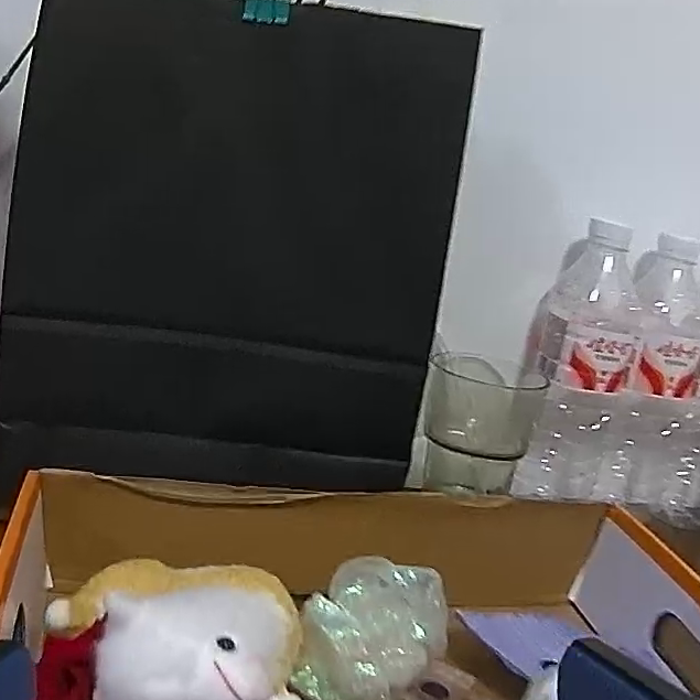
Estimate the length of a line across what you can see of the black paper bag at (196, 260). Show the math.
Actual span ≈ 25.0 cm
Edges: (7, 239), (441, 288)
Apparent span = sqrt((441 - 7)^2 + (288 - 239)^2) = 437 px
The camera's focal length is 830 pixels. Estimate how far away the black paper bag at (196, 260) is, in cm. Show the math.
Depth = focal length * actual span / apparent span = 830 * 25.0 / 437 = 47.5 cm
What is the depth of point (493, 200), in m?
0.567
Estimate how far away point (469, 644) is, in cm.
43.7
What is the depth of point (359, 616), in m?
0.354
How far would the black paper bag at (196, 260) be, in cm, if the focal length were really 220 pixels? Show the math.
Depth = focal length * actual span / apparent span = 220 * 25.0 / 437 = 12.6 cm
